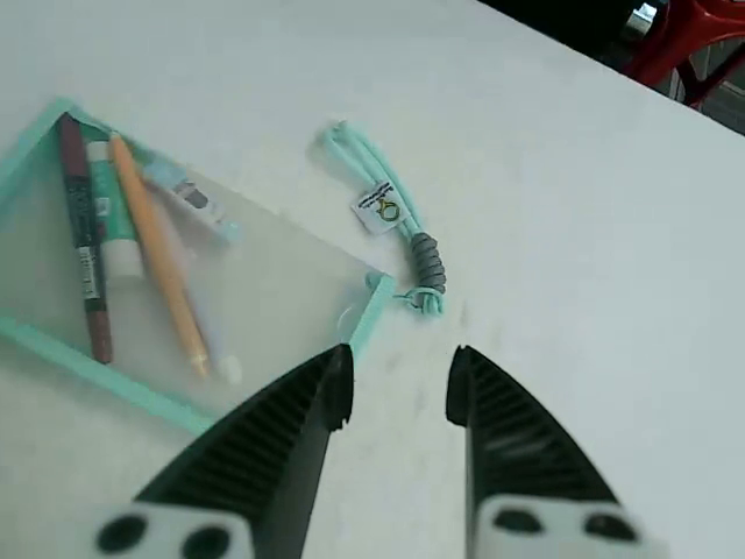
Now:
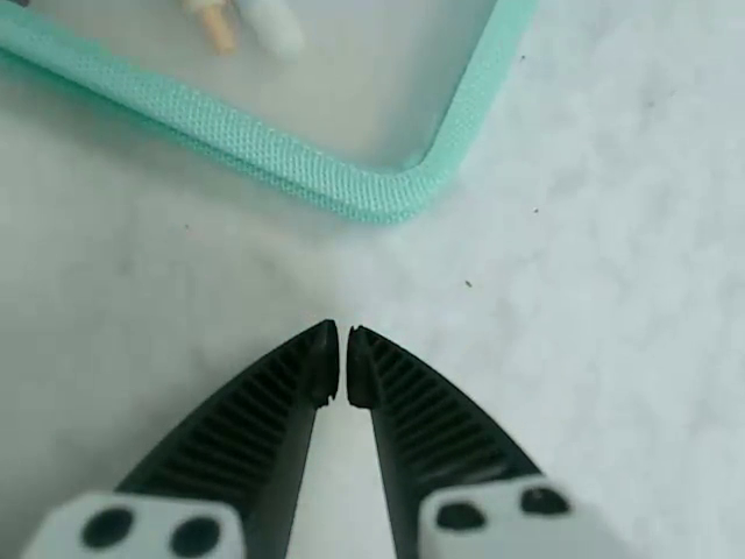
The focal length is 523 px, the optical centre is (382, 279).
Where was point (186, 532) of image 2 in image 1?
on the gripper
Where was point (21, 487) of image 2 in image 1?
out of view
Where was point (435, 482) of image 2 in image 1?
on the gripper
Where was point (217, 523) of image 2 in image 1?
on the gripper
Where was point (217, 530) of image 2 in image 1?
on the gripper
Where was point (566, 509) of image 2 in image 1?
on the gripper
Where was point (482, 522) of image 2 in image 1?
on the gripper
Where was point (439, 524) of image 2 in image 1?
on the gripper
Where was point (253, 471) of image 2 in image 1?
on the gripper
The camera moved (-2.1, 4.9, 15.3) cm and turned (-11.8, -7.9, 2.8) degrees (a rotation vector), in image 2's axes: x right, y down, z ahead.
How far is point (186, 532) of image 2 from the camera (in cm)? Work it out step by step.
Same point in image 1: it moves with the camera, so can't triangulate
Depth ~ 7.4 cm
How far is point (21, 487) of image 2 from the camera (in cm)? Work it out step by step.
Same point in image 1: out of view, so can't triangulate
Depth ~ 14.1 cm
